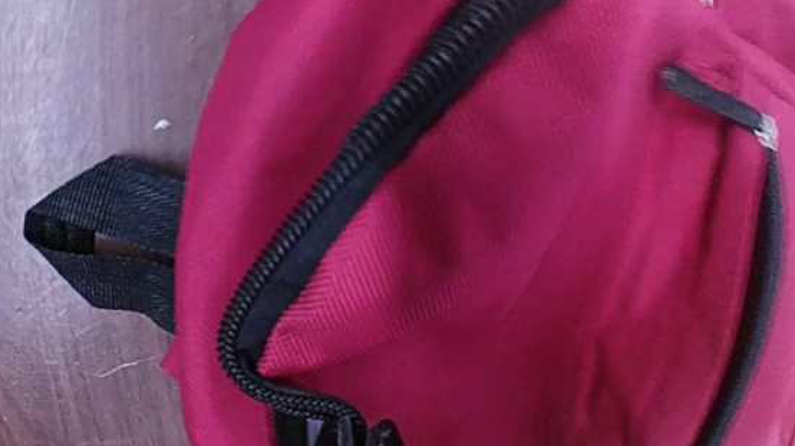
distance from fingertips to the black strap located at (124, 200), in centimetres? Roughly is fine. 10
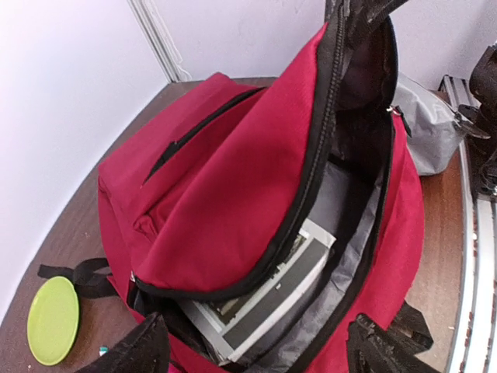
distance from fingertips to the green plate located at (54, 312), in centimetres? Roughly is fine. 42
